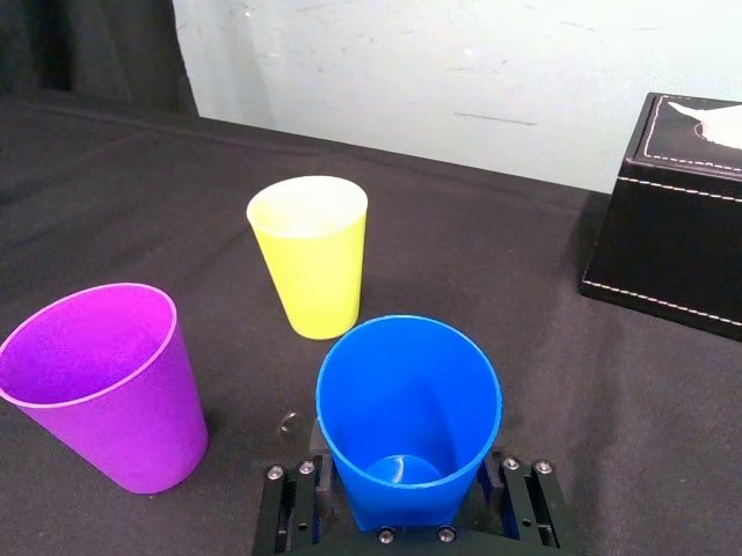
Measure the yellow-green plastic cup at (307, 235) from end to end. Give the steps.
Physical span ~ 9.4 cm
Edges: (307, 176), (307, 336)
Apparent span = 336 - 176 = 160 px
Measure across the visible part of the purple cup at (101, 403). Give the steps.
Physical span ~ 8.7 cm
Edges: (73, 294), (123, 487)
Apparent span = sqrt((123 - 73)**2 + (487 - 294)**2) = 199 px
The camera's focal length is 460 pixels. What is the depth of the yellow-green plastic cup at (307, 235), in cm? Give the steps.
Distance = focal length * physical span / apparent span = 460 * 9.4 / 160 = 27.0 cm
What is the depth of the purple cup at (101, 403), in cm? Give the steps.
Distance = focal length * physical span / apparent span = 460 * 8.7 / 199 = 20.1 cm
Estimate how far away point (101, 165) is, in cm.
48.7
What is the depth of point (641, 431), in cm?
22.3
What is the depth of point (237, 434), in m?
0.23
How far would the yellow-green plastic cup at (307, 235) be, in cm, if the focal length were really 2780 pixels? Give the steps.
Distance = focal length * physical span / apparent span = 2780 * 9.4 / 160 = 163.3 cm
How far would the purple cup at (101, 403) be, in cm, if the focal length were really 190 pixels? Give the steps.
Distance = focal length * physical span / apparent span = 190 * 8.7 / 199 = 8.3 cm
